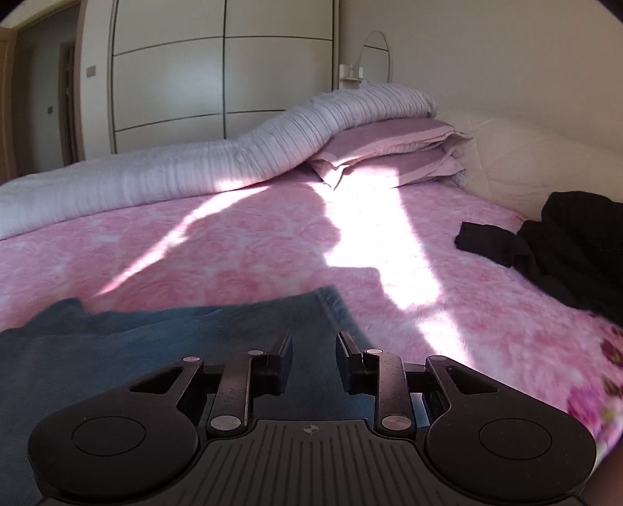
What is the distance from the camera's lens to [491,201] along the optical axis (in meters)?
0.68

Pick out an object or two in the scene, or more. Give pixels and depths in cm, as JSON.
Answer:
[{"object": "wardrobe", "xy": [218, 78], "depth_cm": 162.0}, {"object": "big bed", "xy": [241, 253], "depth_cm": 42.8}, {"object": "white striped duvet", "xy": [195, 171], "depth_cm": 65.1}]

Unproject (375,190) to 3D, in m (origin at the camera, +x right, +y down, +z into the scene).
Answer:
(0.160, -0.201, 0.715)

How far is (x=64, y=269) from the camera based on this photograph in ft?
1.25

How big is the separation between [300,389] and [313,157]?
27.60 inches

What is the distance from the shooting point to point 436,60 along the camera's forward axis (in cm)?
97.4

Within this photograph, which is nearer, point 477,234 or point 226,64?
point 477,234

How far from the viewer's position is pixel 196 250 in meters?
0.43

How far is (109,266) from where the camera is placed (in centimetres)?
39.2

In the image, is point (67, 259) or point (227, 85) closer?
point (67, 259)

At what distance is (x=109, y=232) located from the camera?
50.8 centimetres

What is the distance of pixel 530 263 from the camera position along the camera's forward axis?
0.34 metres

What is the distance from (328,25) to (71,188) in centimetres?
204.8

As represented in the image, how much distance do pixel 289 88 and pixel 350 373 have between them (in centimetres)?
216.6

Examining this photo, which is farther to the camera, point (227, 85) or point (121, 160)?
point (227, 85)

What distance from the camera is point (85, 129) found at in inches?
55.88

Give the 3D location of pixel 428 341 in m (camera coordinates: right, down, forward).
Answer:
(0.109, 0.068, 0.255)

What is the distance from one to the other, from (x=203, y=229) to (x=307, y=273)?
24.4 cm
